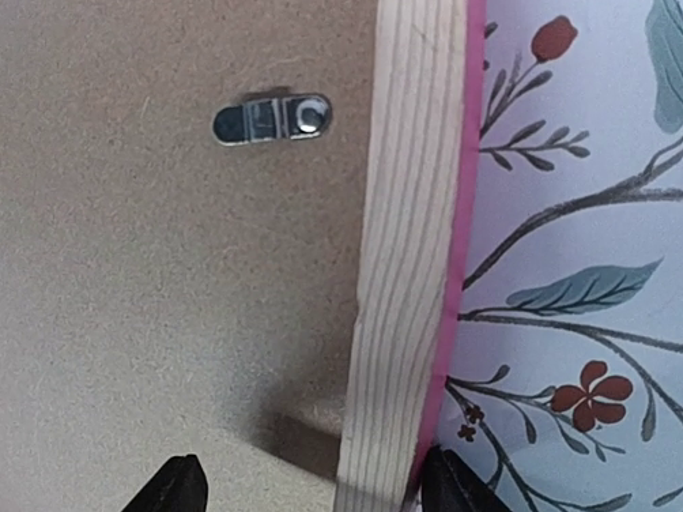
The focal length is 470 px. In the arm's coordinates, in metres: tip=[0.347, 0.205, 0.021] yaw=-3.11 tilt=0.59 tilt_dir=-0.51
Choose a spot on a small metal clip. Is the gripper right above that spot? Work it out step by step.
Small metal clip: at (289, 116)
Going straight down, the gripper lands at: (328, 459)
Error right in the picture ~ -0.006 m
Error up in the picture ~ 0.076 m
Picture right, in the arm's axes = (cos(yaw), sin(yaw)) = (cos(-3.11), sin(-3.11)) = (-1.000, -0.032)
Picture up, in the arm's axes = (-sin(yaw), cos(yaw)) = (0.032, -1.000)
Move = error right * picture right + error up * picture up = -0.006 * (-1.000, -0.032) + 0.076 * (0.032, -1.000) = (0.008, -0.076) m
Goal = tip + move = (0.347, 0.205) + (0.008, -0.076) = (0.355, 0.129) m
Length of the move = sqrt(0.008**2 + (-0.076)**2) = 0.076 m
Lined up (within 0.02 m)? 0.076 >= 0.02, so no
